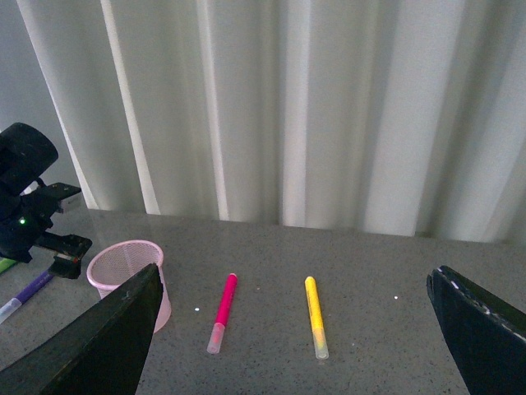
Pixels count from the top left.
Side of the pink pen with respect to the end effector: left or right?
Left.
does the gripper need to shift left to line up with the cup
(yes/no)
Yes.
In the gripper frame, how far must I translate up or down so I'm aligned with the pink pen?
294 mm down.
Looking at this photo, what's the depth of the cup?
446 mm.
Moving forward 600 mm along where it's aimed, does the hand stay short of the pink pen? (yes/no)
No.
